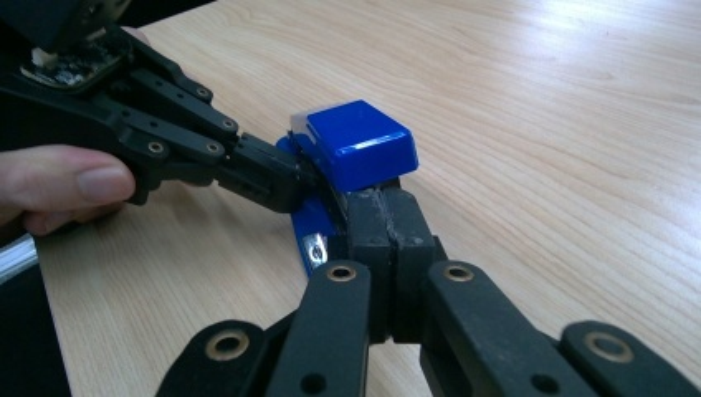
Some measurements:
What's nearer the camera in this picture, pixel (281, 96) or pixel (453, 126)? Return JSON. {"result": "pixel (453, 126)"}
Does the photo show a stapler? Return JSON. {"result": true}
